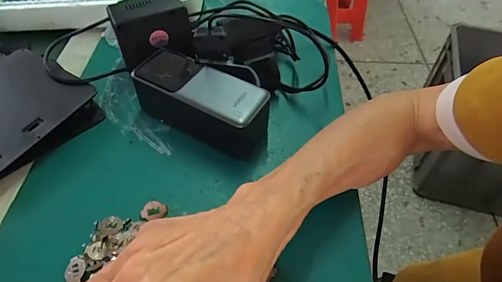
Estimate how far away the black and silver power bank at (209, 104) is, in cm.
33.8
